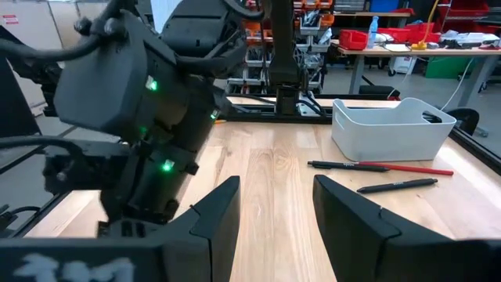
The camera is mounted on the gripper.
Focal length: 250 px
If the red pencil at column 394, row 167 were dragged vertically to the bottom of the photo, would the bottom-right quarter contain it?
yes
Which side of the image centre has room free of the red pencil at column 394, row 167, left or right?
left
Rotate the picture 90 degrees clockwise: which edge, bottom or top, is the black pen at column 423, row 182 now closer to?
bottom
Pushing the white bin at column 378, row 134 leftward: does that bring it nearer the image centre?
yes
